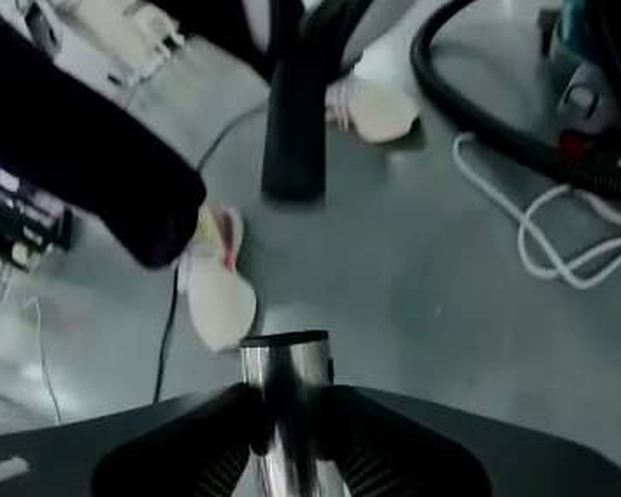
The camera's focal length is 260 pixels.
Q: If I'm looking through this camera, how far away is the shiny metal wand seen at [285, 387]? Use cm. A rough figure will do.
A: roughly 9 centimeters
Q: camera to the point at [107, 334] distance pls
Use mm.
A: roughly 467 millimeters
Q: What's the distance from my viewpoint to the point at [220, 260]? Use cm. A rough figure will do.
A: roughly 36 centimeters
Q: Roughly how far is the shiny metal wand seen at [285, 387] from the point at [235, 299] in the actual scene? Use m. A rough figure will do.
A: roughly 0.28 meters
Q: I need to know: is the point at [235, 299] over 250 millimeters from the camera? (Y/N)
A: Y
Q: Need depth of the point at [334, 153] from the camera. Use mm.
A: roughly 450 millimeters
